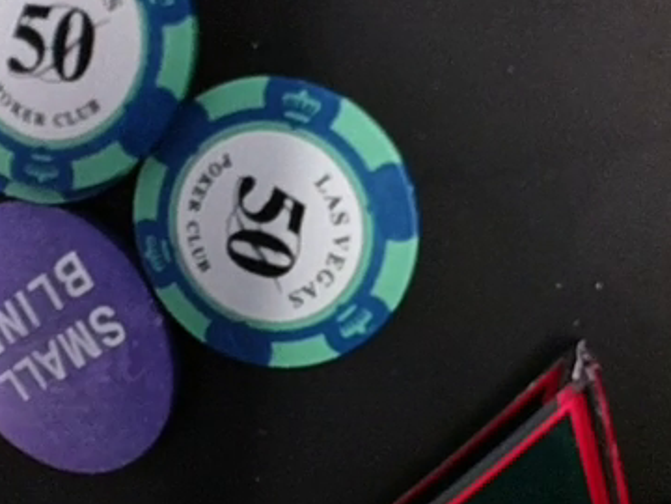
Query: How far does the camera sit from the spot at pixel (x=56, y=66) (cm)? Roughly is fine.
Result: 8
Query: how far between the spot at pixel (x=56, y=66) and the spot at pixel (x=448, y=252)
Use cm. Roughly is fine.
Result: 6
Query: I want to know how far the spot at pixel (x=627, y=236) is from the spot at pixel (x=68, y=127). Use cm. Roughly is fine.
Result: 8
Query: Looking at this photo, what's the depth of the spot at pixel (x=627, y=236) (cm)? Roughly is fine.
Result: 8
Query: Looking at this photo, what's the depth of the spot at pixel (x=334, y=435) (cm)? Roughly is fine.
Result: 9
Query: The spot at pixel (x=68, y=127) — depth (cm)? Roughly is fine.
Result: 8
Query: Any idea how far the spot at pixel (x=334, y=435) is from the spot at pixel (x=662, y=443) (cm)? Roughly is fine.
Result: 5
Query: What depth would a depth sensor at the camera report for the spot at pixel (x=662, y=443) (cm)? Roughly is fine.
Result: 8
